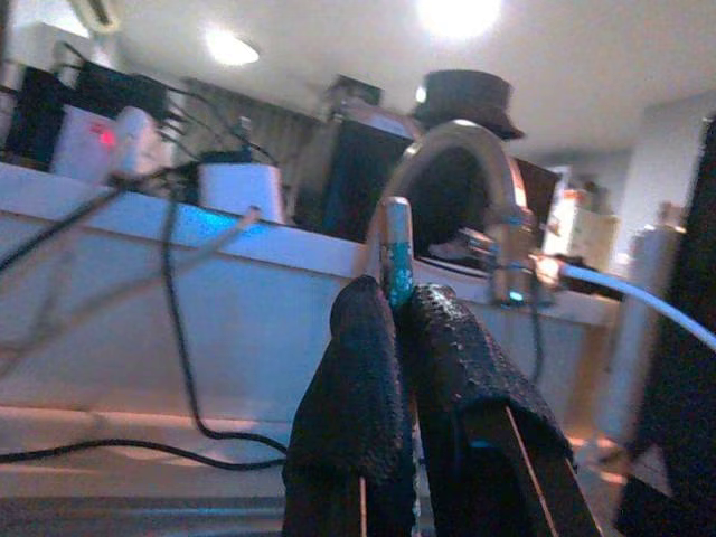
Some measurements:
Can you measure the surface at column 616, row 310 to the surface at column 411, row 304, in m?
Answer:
Roughly 0.532 m.
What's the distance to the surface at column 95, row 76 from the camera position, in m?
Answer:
Roughly 0.399 m.
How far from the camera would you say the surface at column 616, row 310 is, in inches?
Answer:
Roughly 21.0 in.
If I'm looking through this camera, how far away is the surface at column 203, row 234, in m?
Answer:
Roughly 0.375 m.
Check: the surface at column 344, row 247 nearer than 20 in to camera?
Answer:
Yes.
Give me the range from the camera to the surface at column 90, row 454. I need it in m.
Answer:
Roughly 0.380 m.
